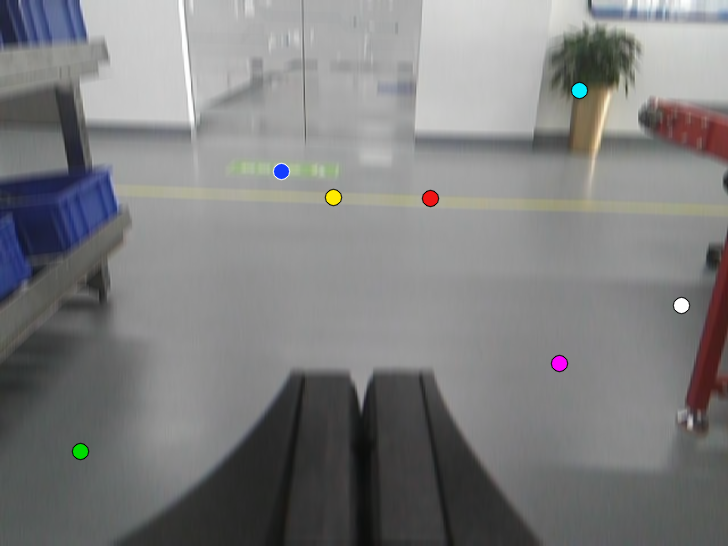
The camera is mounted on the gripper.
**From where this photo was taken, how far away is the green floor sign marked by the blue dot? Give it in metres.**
3.75 m

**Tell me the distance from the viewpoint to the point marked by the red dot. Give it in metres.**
3.25 m

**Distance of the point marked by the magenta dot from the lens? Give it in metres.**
1.74 m

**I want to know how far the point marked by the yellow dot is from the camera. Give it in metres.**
3.24 m

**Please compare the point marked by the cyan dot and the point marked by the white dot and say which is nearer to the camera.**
the point marked by the white dot

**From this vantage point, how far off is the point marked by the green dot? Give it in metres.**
1.37 m

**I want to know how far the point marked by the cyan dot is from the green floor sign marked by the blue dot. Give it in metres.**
2.32 m

